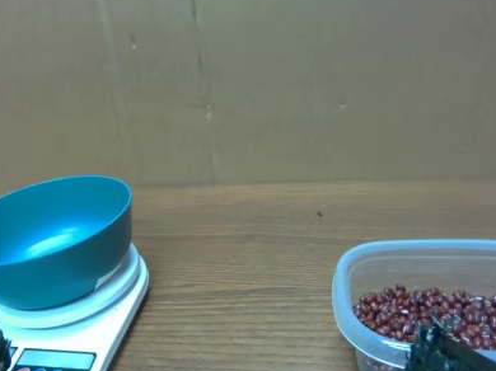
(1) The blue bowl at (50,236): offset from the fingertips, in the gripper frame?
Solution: left: 18.0 cm, down: 15.6 cm, forward: 32.1 cm
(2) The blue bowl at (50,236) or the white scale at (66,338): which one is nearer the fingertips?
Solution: the white scale
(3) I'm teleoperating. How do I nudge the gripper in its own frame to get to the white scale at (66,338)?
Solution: left: 12.1 cm, down: 17.7 cm, forward: 18.9 cm
